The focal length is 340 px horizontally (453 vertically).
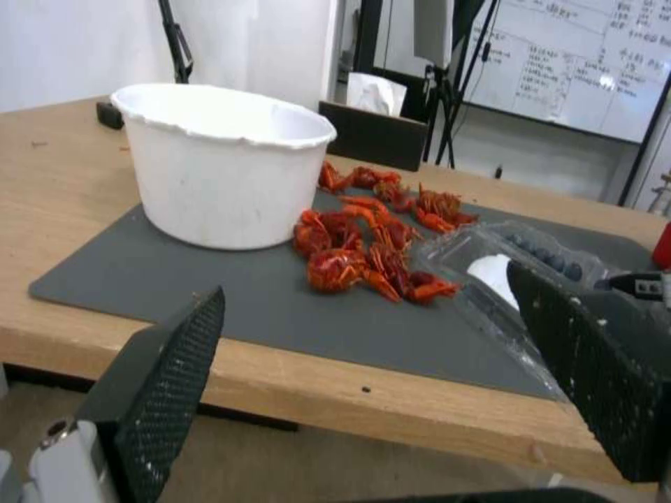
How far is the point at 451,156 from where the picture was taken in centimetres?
213.4

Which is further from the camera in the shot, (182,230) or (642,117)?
(642,117)

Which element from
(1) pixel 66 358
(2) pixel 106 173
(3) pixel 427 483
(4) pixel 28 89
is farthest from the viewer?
(3) pixel 427 483

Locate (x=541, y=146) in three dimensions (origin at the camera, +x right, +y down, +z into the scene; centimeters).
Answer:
(176.6, -71.3, 289.1)

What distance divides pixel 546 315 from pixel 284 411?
168 millimetres

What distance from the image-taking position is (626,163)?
9.400 feet

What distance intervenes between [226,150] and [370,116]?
0.46m

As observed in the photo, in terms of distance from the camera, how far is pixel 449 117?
2022 mm

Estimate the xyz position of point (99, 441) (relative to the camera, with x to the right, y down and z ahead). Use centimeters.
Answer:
(-4.6, 2.7, 6.6)

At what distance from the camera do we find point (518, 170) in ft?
9.74

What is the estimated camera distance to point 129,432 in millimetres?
68

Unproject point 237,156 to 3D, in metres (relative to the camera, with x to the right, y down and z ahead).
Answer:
(-0.082, -0.064, 0.289)

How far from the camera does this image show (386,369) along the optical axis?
0.25 m

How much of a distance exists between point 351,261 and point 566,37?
9.368ft

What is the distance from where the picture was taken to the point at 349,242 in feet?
1.16

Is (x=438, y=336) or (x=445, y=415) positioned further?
(x=438, y=336)

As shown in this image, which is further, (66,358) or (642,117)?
(642,117)

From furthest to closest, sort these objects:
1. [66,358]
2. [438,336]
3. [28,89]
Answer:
[28,89] > [438,336] > [66,358]

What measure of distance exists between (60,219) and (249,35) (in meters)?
0.54

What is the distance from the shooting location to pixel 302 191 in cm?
34.7

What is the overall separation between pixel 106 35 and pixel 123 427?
36.20 inches

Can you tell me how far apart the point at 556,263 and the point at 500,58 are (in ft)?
7.98

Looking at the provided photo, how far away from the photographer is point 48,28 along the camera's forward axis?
0.75 m
